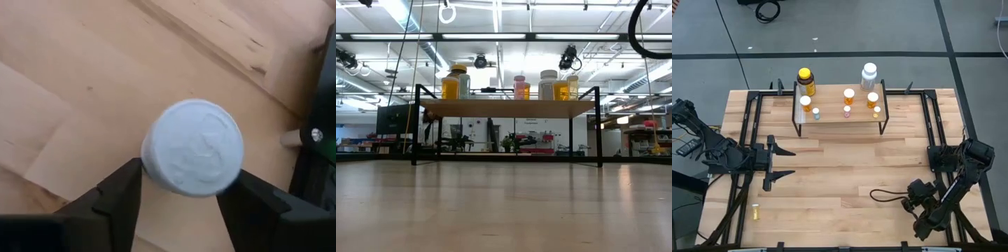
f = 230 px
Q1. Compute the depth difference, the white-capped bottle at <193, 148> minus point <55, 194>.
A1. -4.1 cm

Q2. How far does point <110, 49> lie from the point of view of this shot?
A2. 14.4 cm

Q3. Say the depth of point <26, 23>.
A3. 12.8 cm

